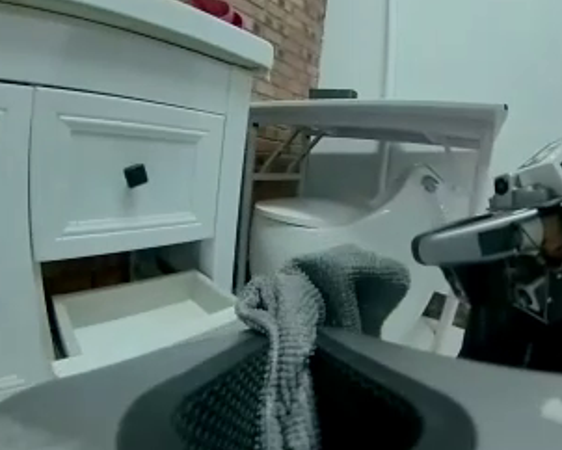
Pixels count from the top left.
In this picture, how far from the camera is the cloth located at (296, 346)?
Roughly 94 mm.
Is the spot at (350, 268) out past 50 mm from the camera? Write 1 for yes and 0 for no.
1
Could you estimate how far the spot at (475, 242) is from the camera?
Roughly 197 mm.
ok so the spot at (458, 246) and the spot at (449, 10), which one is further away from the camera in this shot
The spot at (449, 10).
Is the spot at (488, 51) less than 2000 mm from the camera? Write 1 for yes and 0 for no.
1
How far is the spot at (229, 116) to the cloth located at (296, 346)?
Roughly 457 mm.
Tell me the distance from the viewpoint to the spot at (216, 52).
Roughly 398 mm.
